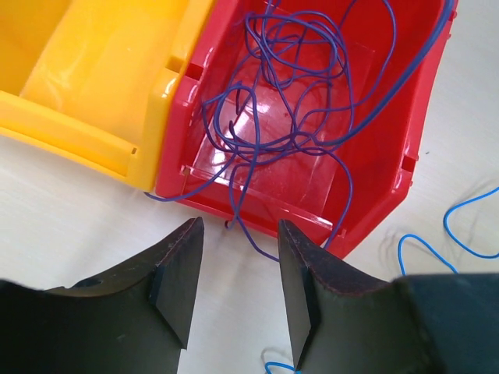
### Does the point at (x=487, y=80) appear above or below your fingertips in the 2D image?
above

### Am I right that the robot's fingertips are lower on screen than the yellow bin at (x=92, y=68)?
yes

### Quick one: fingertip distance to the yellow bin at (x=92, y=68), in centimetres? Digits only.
15.2

